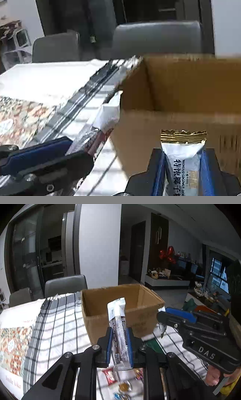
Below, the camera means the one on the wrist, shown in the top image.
more remote of the point at (179, 67) and the point at (141, 52) - the point at (141, 52)
more remote of the point at (151, 126) and the point at (226, 46) - the point at (226, 46)
more remote of the point at (121, 25) and the point at (200, 175) - the point at (121, 25)
camera range to the point at (29, 109) - 25 inches
distance between the point at (121, 25) and the point at (200, 175) - 28 inches
the point at (151, 126)–the point at (179, 67) distance - 5 inches
distance between the point at (29, 109) and the point at (226, 46) - 45 inches
